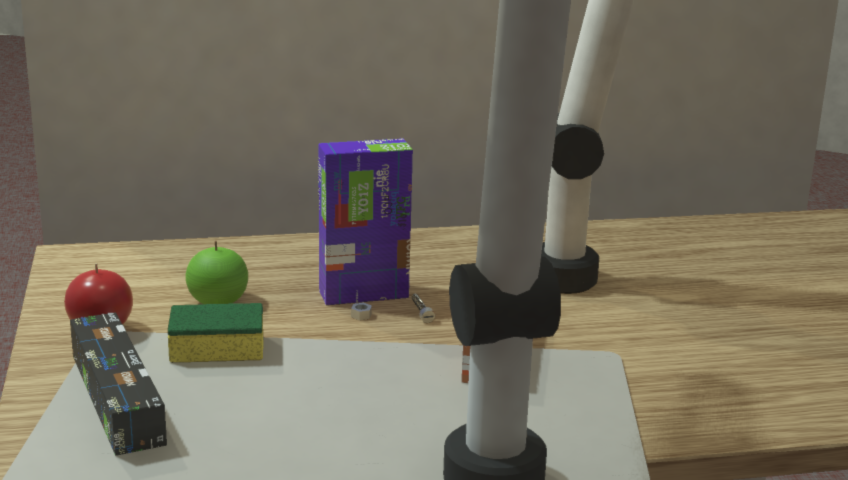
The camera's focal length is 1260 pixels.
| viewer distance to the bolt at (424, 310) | 1.28 meters |
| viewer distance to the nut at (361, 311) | 1.28 meters |
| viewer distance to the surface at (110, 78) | 1.55 meters |
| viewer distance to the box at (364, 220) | 1.29 meters |
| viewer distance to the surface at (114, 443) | 1.02 meters |
